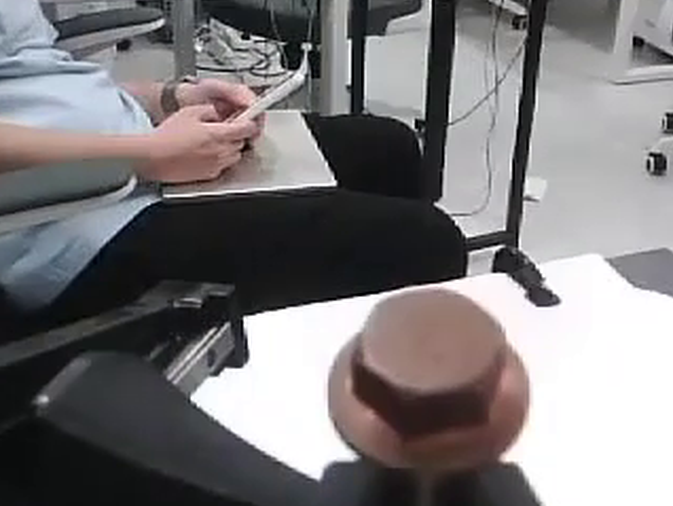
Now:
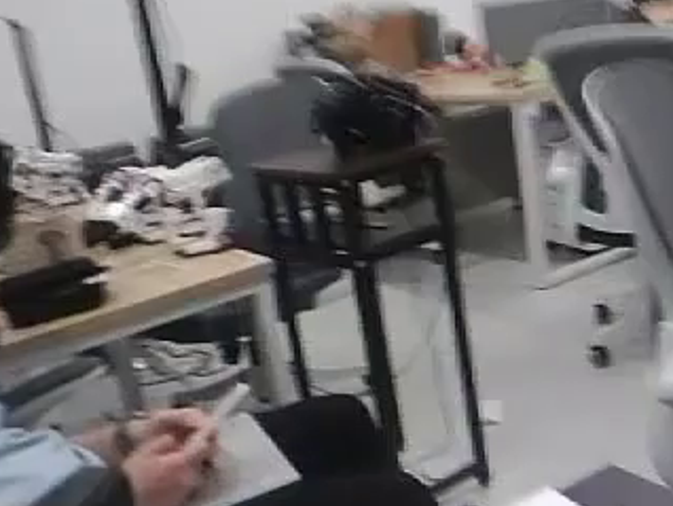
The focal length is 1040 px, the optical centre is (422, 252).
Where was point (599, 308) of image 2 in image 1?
[671, 117]
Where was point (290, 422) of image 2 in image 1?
[338, 130]
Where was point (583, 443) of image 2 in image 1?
[613, 241]
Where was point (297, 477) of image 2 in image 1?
[333, 184]
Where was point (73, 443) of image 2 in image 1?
[119, 87]
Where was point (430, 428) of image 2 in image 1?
[469, 188]
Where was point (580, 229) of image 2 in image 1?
out of view
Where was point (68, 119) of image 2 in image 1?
out of view
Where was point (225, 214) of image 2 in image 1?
out of view
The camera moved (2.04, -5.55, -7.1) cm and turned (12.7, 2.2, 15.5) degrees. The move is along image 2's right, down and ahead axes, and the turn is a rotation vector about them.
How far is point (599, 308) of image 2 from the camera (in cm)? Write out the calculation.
In image 1: (671, 117)
Lens distortion: small
With the camera's turn undone = (671, 117) rotated by (-12.7, -2.2, -15.5) degrees = (614, 291)
Disparity in y = 291 - 308 = -17 px
Pixels from centre = 291 - 252 = 39 px
Depth = (focal length * move down - pixels from centre * move ahead) / disparity = (1040 * (-5.55) - 39 * (-7.1)) / (-17) = (-5772 - (-276.9)) / (-17) = -5495.1 / (-17) = 323.2 cm
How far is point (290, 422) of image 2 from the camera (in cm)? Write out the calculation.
In image 1: (338, 130)
Lens distortion: small
With the camera's turn undone = (338, 130) rotated by (-12.7, -2.2, -15.5) degrees = (299, 391)
Disparity in y = 391 - 422 = -31 px
Pixels from centre = 391 - 252 = 139 px
Depth = (focal length * move down - pixels from centre * move ahead) / disparity = (1040 * (-5.55) - 139 * (-7.1)) / (-31) = (-5772 - (-986.9)) / (-31) = -4785.1 / (-31) = 154.4 cm
